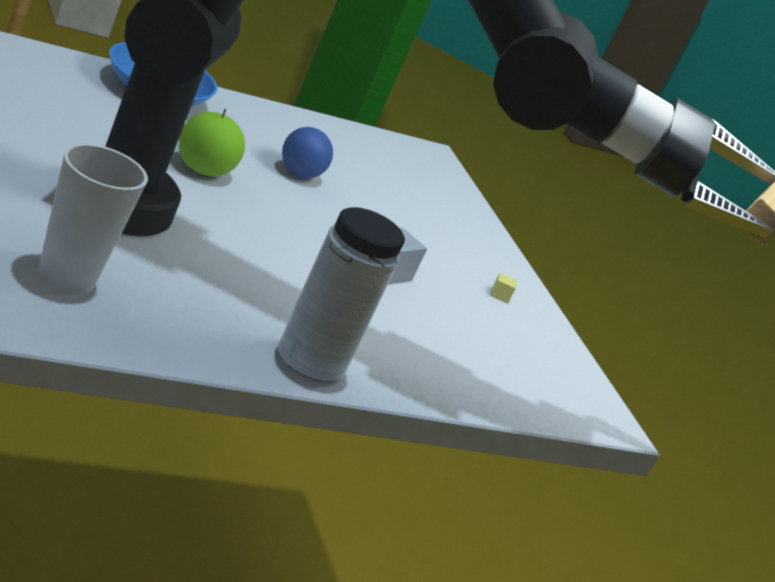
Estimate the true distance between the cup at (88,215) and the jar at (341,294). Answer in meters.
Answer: 0.22
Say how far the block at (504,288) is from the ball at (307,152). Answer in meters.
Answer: 0.26
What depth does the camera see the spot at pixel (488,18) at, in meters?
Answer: 1.21
